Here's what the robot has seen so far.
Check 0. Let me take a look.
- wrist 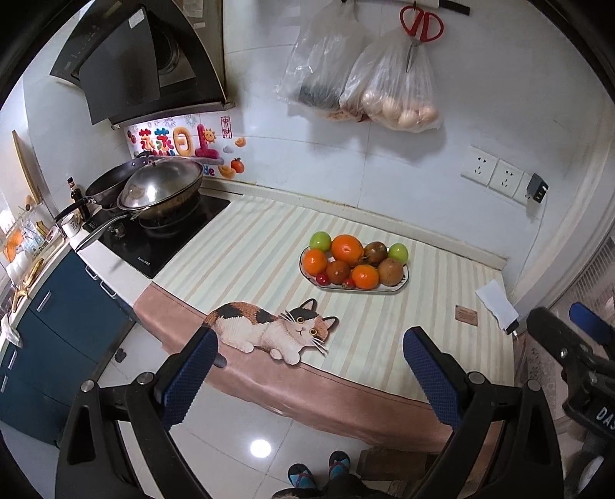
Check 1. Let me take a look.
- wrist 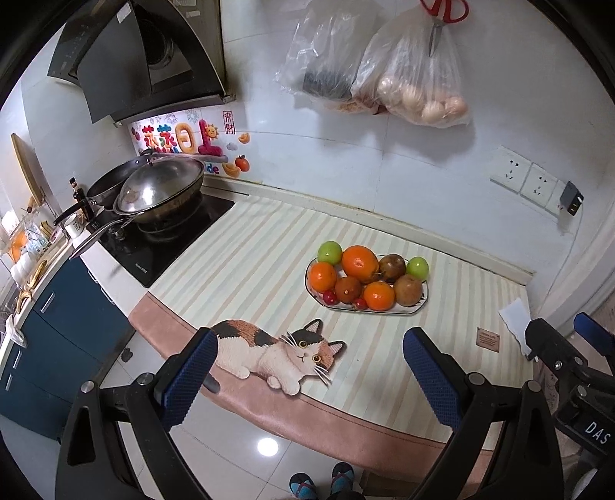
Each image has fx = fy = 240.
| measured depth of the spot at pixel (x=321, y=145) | 0.56 metres. |
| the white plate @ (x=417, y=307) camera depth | 0.45 metres. |
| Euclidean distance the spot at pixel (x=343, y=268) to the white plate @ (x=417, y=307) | 0.18 metres. |
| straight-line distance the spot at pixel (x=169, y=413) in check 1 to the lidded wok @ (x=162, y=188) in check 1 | 0.64 metres. |
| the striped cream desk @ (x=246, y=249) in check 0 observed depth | 0.64 metres. |
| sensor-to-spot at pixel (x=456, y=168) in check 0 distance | 0.50 metres. |
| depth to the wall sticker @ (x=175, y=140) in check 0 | 0.79 metres. |
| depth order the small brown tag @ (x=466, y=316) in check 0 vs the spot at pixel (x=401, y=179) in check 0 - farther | The spot at pixel (x=401, y=179) in check 0. |
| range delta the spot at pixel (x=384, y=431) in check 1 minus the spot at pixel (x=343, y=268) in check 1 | -0.19 metres. |
